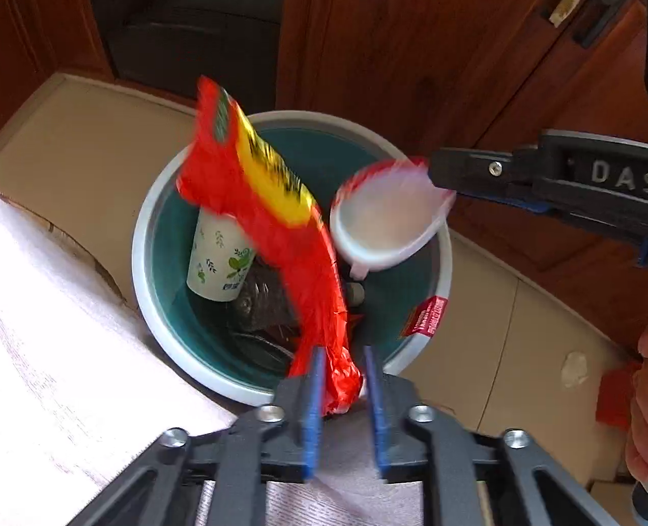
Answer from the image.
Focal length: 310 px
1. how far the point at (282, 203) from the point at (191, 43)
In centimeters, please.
61.1cm.
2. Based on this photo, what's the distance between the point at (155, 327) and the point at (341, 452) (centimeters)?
18.5cm.
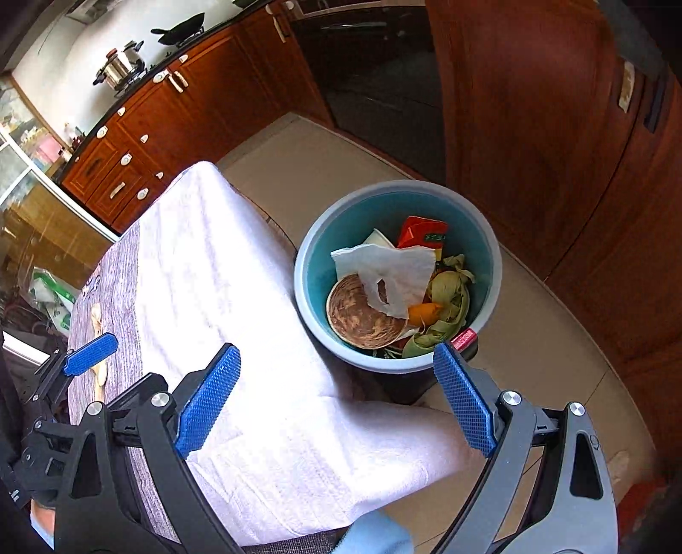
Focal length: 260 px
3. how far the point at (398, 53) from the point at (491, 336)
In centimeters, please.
69.8cm.
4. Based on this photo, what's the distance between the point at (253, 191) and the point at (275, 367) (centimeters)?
106.8cm.
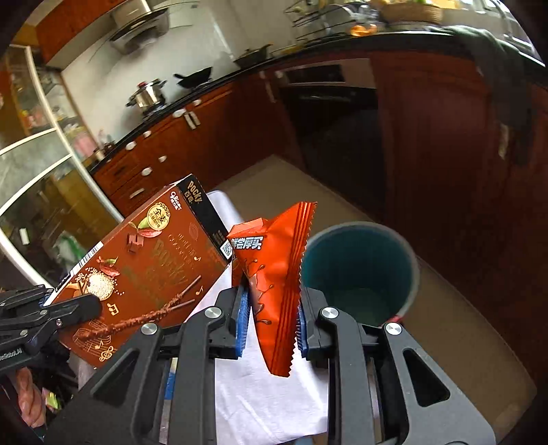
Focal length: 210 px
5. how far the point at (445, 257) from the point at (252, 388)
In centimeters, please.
64.8cm.
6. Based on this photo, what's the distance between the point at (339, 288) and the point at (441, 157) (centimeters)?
41.5cm.
